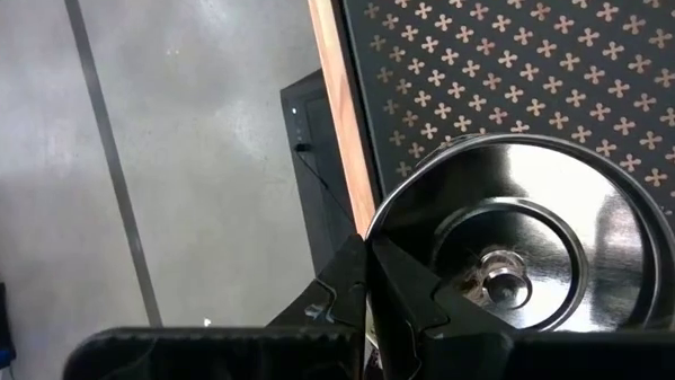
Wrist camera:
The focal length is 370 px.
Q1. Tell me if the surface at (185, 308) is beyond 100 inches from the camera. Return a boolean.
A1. False

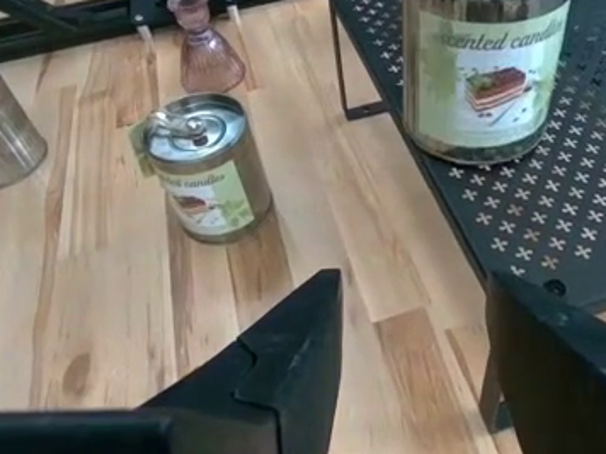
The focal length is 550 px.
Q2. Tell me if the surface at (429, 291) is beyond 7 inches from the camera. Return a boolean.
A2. True

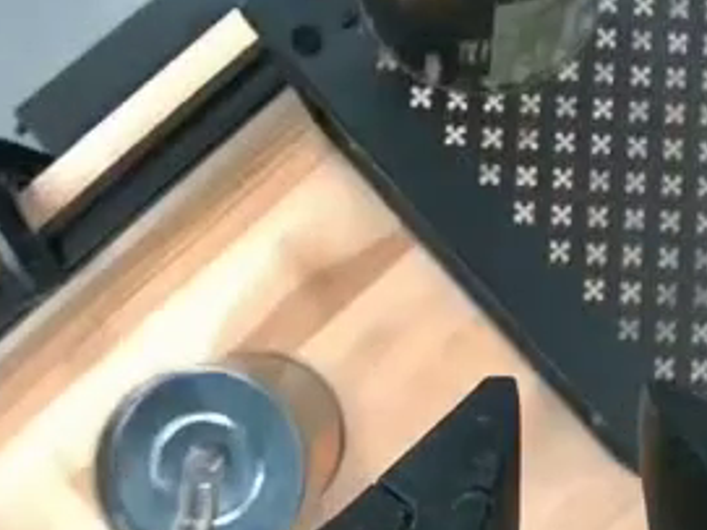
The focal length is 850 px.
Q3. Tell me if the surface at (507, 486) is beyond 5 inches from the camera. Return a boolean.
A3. False

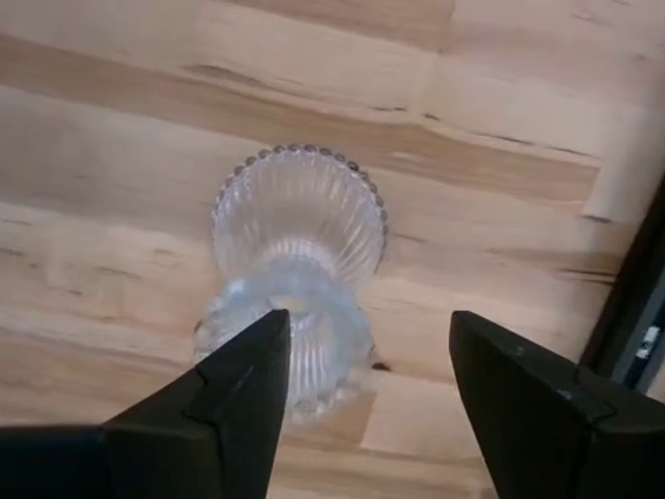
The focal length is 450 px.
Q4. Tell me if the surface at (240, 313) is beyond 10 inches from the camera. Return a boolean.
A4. False

